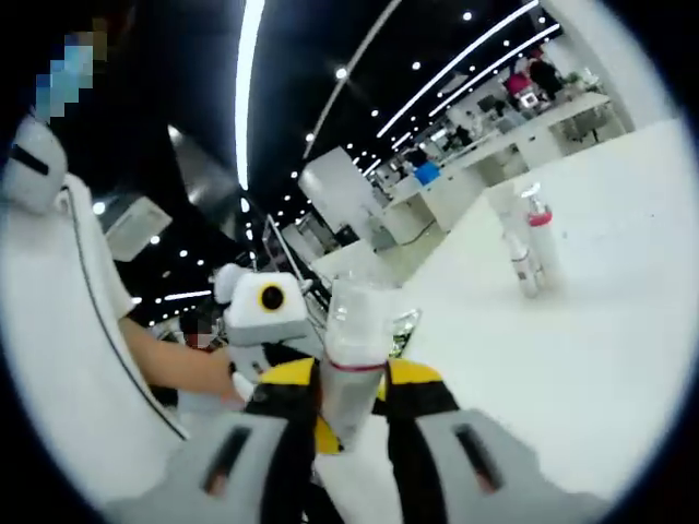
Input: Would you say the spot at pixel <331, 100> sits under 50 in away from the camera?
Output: no
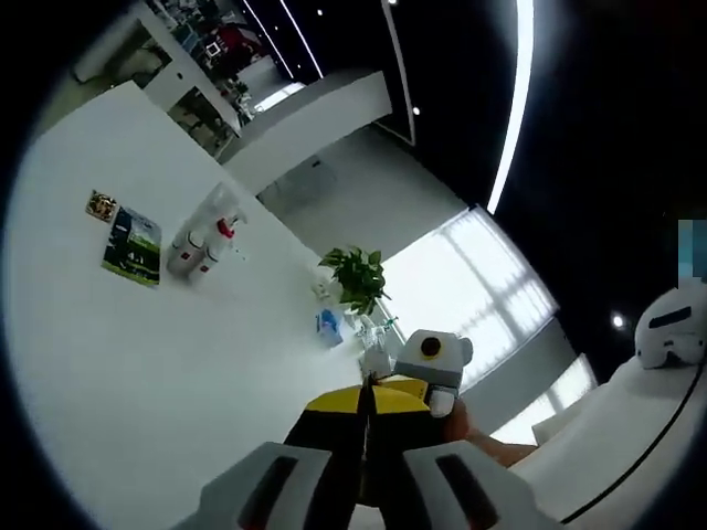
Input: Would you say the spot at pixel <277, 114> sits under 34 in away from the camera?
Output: no
